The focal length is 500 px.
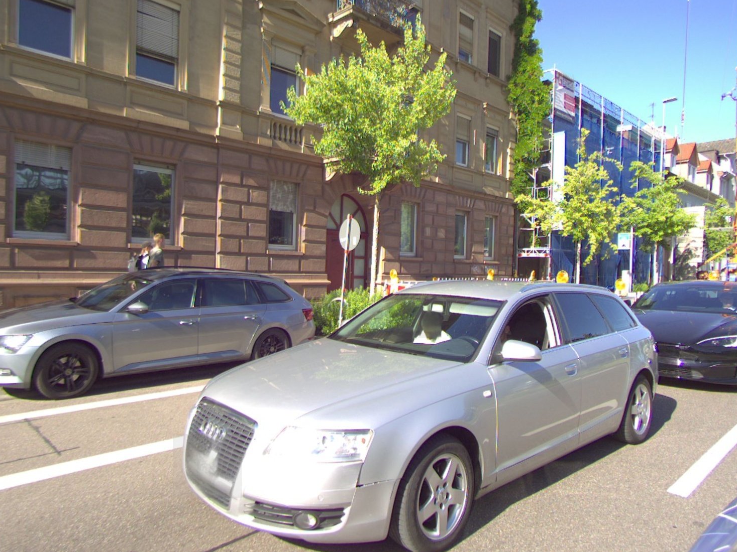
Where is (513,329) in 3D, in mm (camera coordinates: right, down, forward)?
(1331, 473, 4713)

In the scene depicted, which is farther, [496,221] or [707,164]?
[707,164]

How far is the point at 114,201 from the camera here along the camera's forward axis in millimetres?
10646

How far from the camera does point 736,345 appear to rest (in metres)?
6.86

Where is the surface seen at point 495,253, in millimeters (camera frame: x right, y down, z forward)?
(5501, -944, 22104)

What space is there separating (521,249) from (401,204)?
323 inches

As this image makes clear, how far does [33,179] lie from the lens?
31.9ft

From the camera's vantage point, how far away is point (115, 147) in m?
10.6

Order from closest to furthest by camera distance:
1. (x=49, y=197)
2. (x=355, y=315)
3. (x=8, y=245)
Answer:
(x=355, y=315) → (x=8, y=245) → (x=49, y=197)

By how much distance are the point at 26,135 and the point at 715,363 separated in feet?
39.9

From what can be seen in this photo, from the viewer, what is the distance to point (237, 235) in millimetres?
12778

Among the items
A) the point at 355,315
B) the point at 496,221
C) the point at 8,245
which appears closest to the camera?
the point at 355,315

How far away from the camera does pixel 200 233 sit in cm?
1217

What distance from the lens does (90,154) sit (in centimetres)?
1021

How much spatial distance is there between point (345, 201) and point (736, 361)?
457 inches

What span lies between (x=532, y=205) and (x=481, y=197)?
230cm

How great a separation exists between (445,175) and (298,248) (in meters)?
7.29

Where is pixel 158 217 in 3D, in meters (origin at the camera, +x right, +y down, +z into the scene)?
(-5.01, -1.35, 11.56)

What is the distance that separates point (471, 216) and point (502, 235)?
2.32 meters

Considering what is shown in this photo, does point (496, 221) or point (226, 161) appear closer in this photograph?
point (226, 161)

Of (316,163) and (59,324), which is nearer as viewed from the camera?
(59,324)

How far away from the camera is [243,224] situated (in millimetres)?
12835

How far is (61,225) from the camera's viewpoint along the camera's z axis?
10128 mm
